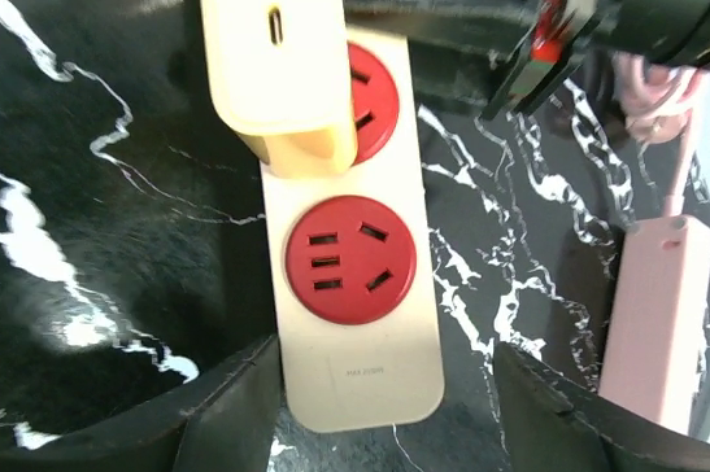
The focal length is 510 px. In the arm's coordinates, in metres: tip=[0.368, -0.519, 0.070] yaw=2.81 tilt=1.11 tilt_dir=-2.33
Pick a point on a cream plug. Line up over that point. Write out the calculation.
Cream plug: at (273, 49)
Where the gripper would land: (391, 353)
Gap right in the picture ≈ -0.051 m
Gap up in the picture ≈ 0.065 m
Picture right, in the arm's axes = (cos(yaw), sin(yaw)) = (cos(2.81), sin(2.81)) = (-0.946, 0.326)
Picture up, in the arm's axes = (-sin(yaw), cos(yaw)) = (-0.326, -0.946)
Move = gap right × picture right + gap up × picture up = -0.051 × (-0.946, 0.326) + 0.065 × (-0.326, -0.946) = (0.027, -0.078) m
Goal = tip + move = (0.368, -0.519) + (0.027, -0.078) = (0.395, -0.597) m
Length of the move = √(0.027² + (-0.078)²) = 0.083 m
Lined up to begin with (within 0.02 m)? 0.083 ≥ 0.02, so no
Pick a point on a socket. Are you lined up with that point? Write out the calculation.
Socket: at (360, 372)
Where the gripper would land: (391, 353)
Gap right in the picture ≈ -0.008 m
Gap up in the picture ≈ -0.005 m
Picture right, in the arm's axes = (cos(yaw), sin(yaw)) = (cos(2.81), sin(2.81)) = (-0.946, 0.326)
Picture up, in the arm's axes = (-sin(yaw), cos(yaw)) = (-0.326, -0.946)
Move = gap right × picture right + gap up × picture up = -0.008 × (-0.946, 0.326) + (-0.005) × (-0.326, -0.946) = (0.009, 0.002) m
Goal = tip + move = (0.368, -0.519) + (0.009, 0.002) = (0.377, -0.517) m
Length of the move = √(0.009² + 0.002²) = 0.009 m
Lined up (within 0.02 m)? 0.009 < 0.02, so yes
